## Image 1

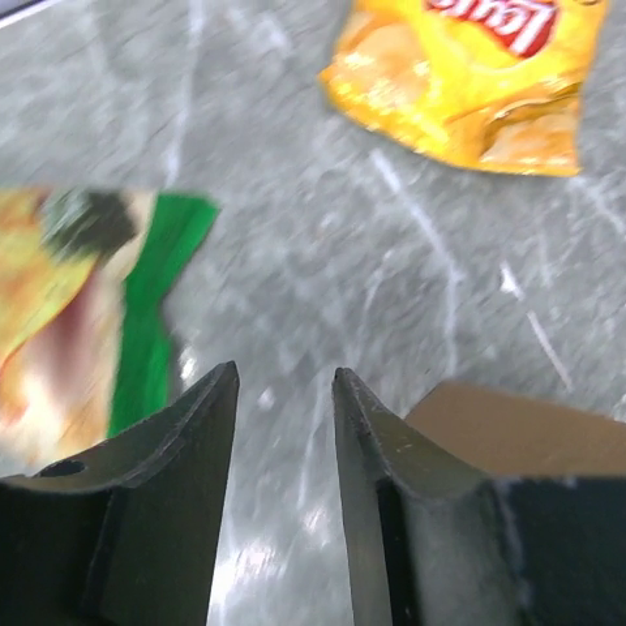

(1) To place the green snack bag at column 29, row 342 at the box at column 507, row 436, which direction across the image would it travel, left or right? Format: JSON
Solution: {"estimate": "right"}
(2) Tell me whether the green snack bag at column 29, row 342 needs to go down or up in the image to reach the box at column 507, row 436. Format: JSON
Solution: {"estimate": "down"}
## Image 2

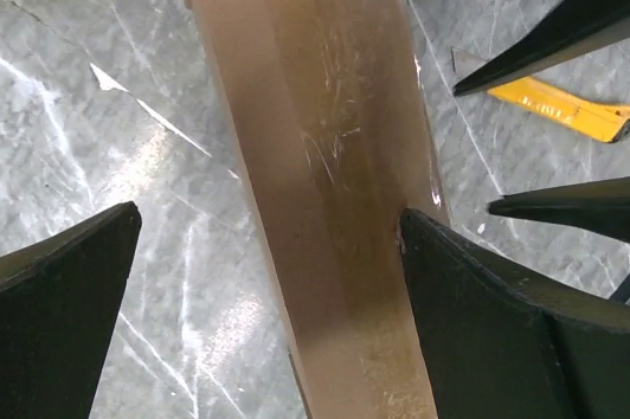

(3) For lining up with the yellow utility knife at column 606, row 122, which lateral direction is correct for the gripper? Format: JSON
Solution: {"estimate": "right"}
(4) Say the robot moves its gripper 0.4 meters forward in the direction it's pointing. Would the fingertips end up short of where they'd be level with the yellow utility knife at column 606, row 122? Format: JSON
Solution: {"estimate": false}
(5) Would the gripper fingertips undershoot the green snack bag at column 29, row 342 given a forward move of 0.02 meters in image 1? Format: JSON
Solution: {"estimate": true}
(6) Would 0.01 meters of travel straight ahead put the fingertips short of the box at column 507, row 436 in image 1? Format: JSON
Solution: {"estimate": true}
